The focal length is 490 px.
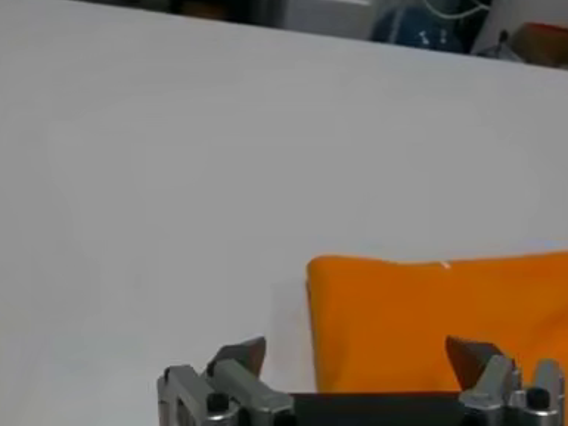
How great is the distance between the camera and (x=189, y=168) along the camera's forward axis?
0.364 metres

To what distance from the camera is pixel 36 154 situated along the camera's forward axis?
1.150 feet

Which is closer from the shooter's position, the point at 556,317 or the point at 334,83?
the point at 556,317

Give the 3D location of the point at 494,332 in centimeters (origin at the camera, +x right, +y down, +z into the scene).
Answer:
(13.4, 7.6, 29.1)

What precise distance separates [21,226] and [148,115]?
135mm

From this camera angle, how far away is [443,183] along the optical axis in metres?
0.400

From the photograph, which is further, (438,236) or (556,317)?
(438,236)

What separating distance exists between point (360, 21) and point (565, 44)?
1.127 meters

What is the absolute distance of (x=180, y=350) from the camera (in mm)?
264

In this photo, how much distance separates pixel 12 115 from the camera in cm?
37.3

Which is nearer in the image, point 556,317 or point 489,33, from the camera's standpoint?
point 556,317

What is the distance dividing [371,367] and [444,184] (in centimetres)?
20.0

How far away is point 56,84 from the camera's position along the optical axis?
0.408 metres

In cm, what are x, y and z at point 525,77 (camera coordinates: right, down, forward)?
(30.2, -17.0, 58.0)

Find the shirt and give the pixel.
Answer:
(556,355)

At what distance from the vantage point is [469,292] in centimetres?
31.1

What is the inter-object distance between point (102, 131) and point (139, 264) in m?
0.129

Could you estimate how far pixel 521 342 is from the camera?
0.946ft
